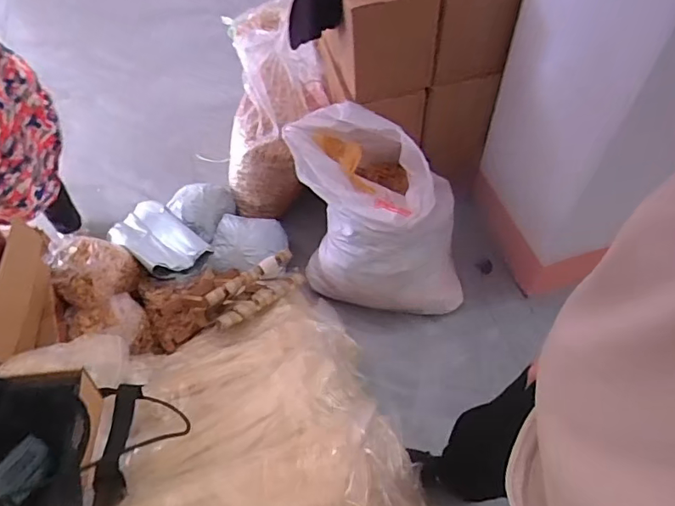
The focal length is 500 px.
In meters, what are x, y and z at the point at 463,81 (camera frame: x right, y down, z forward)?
(0.356, -0.484, 1.404)

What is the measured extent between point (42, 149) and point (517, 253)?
1.468 m

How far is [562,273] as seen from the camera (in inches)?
62.55

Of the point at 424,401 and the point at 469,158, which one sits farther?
the point at 469,158

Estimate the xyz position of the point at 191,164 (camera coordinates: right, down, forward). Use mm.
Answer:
(-628, -381, 2132)

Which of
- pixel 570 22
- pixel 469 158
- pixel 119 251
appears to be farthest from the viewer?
pixel 469 158

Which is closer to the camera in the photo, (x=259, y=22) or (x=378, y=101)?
(x=378, y=101)

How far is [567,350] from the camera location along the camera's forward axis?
31.2 centimetres

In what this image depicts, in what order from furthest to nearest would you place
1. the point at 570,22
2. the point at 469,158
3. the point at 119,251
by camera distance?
the point at 469,158 → the point at 119,251 → the point at 570,22

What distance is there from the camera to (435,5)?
1.167 meters

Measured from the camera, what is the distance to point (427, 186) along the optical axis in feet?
4.381

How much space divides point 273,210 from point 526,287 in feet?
2.897

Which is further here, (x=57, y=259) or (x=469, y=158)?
(x=469, y=158)

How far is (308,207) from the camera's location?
1.658m

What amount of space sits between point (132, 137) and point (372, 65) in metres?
1.264

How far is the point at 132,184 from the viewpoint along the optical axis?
6.606ft

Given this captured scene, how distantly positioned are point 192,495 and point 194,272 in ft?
3.078

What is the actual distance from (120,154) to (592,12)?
174.6 cm

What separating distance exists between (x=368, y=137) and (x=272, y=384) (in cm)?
83.8

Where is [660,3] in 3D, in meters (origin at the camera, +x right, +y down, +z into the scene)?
(0.785, -0.604, 1.203)

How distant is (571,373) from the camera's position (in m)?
0.306

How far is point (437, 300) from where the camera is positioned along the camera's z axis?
1495 millimetres

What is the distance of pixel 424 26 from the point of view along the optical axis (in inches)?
47.82
